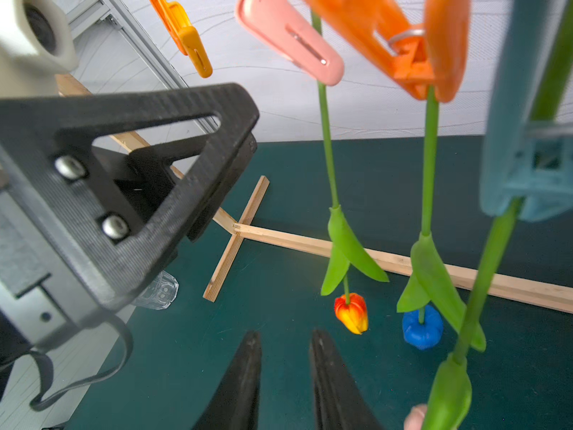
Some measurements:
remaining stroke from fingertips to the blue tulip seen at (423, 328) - 5 in
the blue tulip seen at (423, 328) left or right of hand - right
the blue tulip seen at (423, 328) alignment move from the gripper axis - 7 in right, then 6 in down
